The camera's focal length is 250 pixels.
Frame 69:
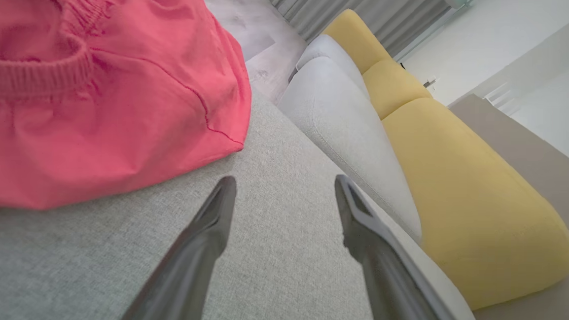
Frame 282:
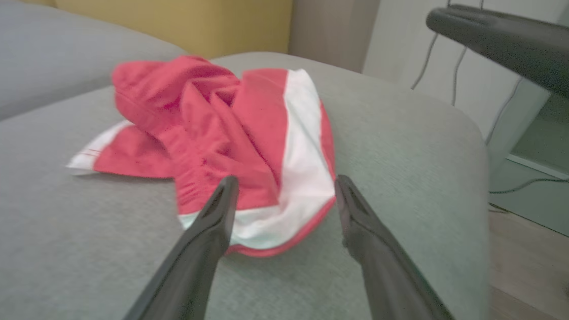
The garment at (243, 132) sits 15.7 cm from the camera.
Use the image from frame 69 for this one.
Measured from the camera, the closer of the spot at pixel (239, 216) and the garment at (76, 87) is the garment at (76, 87).
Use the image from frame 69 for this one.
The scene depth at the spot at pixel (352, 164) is 65.9 cm.
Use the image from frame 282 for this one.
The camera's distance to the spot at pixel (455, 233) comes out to 20.5 cm.
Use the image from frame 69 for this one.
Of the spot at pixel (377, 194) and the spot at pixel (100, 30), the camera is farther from the spot at pixel (377, 194).
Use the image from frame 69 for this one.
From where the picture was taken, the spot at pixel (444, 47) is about 243.3 cm away.
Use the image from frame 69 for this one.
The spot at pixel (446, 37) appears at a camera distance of 254.5 cm.
